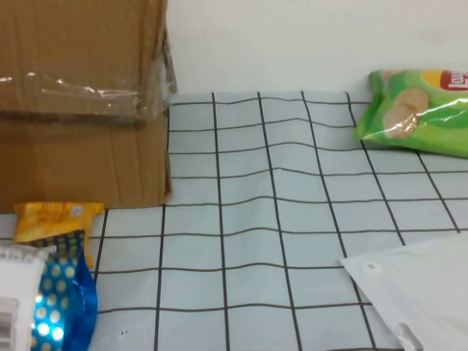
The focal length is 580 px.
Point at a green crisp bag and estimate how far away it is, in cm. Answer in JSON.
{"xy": [450, 110], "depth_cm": 54.5}
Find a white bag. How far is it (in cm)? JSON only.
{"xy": [459, 290], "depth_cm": 44.4}
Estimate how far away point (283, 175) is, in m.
0.543
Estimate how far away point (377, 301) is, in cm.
43.3
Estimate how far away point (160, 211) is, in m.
0.497
